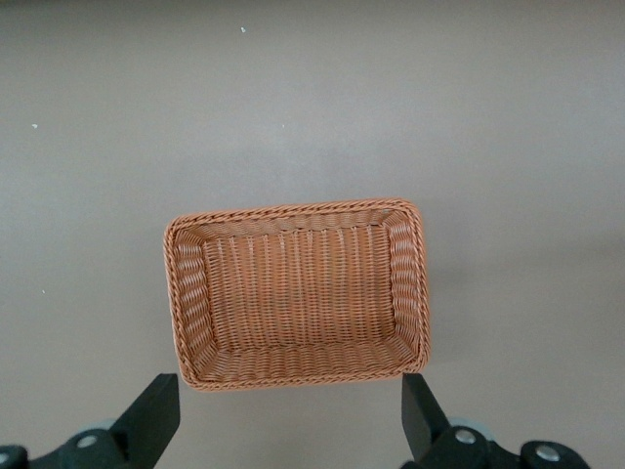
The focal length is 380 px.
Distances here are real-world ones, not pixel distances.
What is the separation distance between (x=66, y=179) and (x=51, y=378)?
30.8 centimetres

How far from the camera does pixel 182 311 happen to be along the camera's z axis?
507 millimetres

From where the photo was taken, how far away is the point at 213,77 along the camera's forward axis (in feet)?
1.766

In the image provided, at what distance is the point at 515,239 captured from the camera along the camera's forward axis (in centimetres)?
56.1

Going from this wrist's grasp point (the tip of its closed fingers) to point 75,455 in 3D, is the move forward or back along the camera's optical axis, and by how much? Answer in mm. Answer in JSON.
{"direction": "back", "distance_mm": 66}

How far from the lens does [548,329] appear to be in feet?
1.884

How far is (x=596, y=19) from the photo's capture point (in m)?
0.532

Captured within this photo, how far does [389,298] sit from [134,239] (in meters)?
0.388

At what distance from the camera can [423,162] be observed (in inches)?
21.67

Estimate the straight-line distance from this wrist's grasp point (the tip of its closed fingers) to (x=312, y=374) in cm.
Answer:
36.7

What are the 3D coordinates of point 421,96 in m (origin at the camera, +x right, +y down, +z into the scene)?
(0.152, -0.205, 0.541)

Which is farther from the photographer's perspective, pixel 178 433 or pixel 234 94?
pixel 178 433

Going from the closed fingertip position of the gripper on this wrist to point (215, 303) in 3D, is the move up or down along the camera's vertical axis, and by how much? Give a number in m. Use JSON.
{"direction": "down", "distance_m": 0.033}

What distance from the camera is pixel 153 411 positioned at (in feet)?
0.417

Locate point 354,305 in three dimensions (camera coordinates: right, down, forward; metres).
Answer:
(0.058, 0.098, 0.561)

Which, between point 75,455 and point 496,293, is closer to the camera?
point 75,455

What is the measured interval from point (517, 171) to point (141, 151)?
1.806ft

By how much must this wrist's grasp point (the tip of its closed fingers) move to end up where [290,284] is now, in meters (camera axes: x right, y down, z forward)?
(-0.026, 0.006, 0.394)

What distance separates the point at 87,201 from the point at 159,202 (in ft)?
0.353

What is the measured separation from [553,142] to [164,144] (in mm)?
566

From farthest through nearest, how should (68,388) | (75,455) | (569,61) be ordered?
1. (68,388)
2. (569,61)
3. (75,455)

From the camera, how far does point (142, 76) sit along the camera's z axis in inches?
21.18

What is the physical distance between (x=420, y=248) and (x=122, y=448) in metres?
0.430

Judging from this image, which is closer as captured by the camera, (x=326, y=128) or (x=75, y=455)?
(x=75, y=455)

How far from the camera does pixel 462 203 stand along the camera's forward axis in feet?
1.825

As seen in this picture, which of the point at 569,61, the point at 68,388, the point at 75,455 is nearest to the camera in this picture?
the point at 75,455

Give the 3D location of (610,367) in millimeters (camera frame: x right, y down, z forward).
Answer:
(457, 200, 580)
